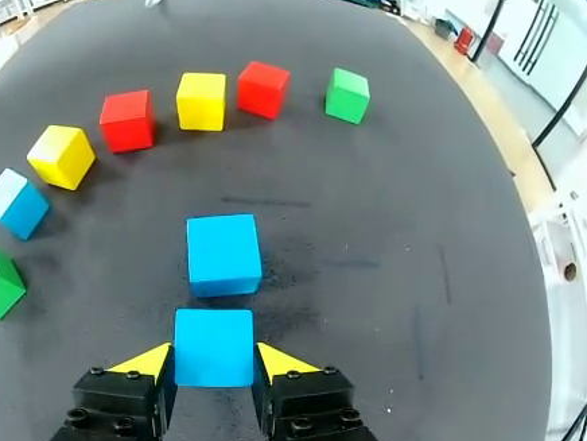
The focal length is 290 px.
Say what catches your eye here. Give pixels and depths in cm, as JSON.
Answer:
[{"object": "blue cube", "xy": [213, 347], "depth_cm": 9.0}]

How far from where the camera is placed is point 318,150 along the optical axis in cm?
19.8

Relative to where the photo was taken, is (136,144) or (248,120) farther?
(248,120)

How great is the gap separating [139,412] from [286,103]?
0.727 ft

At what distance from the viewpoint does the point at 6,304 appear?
3.53 inches

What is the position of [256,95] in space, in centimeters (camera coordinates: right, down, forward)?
(-2.2, -9.0, 18.9)

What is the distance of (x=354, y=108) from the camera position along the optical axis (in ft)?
0.69

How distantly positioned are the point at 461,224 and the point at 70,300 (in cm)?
27.1

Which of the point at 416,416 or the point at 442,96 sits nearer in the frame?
the point at 416,416

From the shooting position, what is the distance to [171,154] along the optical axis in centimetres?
16.9

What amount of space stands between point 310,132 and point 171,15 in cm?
27.9

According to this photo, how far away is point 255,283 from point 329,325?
0.160 ft

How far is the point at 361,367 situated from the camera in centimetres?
13.3

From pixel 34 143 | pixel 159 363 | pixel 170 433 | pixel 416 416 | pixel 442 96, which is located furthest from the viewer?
pixel 442 96

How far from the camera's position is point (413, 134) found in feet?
0.79

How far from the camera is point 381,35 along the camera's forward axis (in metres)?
0.37

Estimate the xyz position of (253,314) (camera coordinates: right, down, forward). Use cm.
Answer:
(-1.9, 4.6, 13.4)

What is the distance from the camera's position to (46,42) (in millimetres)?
231
